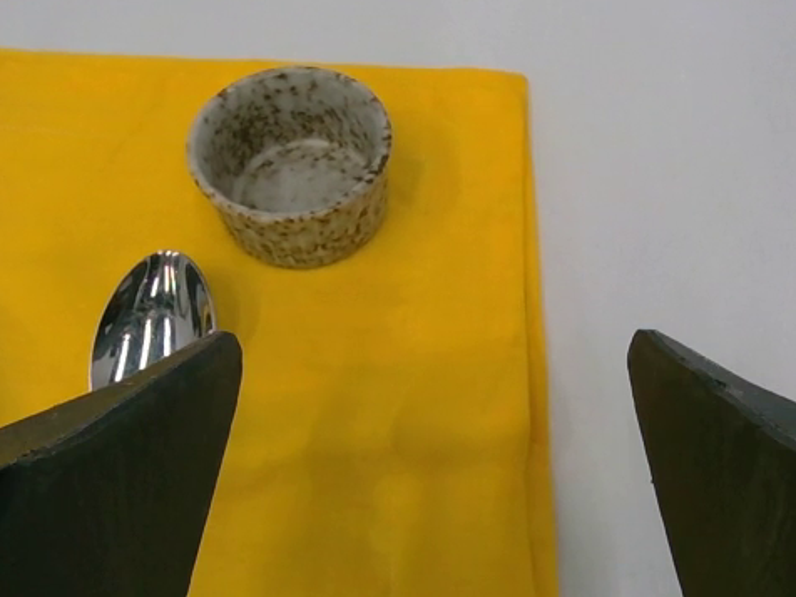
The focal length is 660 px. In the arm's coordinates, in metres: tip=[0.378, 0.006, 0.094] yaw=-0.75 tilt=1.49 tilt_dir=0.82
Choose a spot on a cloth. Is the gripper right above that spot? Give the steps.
Cloth: pixel (378, 524)
Going straight down, the gripper lands at: (432, 458)
Gap right in the image ≈ -0.016 m
Gap up in the image ≈ -0.021 m
Image right, in the arm's axes = (cos(yaw), sin(yaw)) = (cos(-0.75), sin(-0.75)) = (0.732, -0.682)
Image up, in the arm's axes = (-sin(yaw), cos(yaw)) = (0.682, 0.732)
Move = gap right × image right + gap up × image up = -0.016 × (0.732, -0.682) + (-0.021) × (0.682, 0.732) = (-0.026, -0.004) m
New position = tip + move = (0.378, 0.006) + (-0.026, -0.004) = (0.352, 0.002) m
Length of the move = √((-0.026)² + (-0.004)²) = 0.026 m
Lined up (within 0.02 m)? 0.026 ≥ 0.02, so no
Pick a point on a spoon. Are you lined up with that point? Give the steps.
Spoon: pixel (159, 310)
Going straight down, the gripper lands at: (432, 458)
Gap right in the image ≈ -0.089 m
Gap up in the image ≈ 0.040 m
Image right, in the arm's axes = (cos(yaw), sin(yaw)) = (cos(-0.75), sin(-0.75)) = (0.732, -0.682)
Image up, in the arm's axes = (-sin(yaw), cos(yaw)) = (0.682, 0.732)
Move = gap right × image right + gap up × image up = -0.089 × (0.732, -0.682) + 0.040 × (0.682, 0.732) = (-0.038, 0.090) m
New position = tip + move = (0.378, 0.006) + (-0.038, 0.090) = (0.340, 0.096) m
Length of the move = √((-0.038)² + 0.090²) = 0.098 m
Lined up (within 0.02 m)? 0.098 ≥ 0.02, so no
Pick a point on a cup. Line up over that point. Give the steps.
Cup: pixel (290, 147)
Going straight down, the gripper lands at: (432, 458)
Gap right in the image ≈ -0.061 m
Gap up in the image ≈ 0.127 m
Image right, in the arm's axes = (cos(yaw), sin(yaw)) = (cos(-0.75), sin(-0.75)) = (0.732, -0.682)
Image up, in the arm's axes = (-sin(yaw), cos(yaw)) = (0.682, 0.732)
Move = gap right × image right + gap up × image up = -0.061 × (0.732, -0.682) + 0.127 × (0.682, 0.732) = (0.042, 0.135) m
New position = tip + move = (0.378, 0.006) + (0.042, 0.135) = (0.420, 0.141) m
Length of the move = √(0.042² + 0.135²) = 0.141 m
Lined up before moving (within 0.02 m)? 0.141 ≥ 0.02, so no
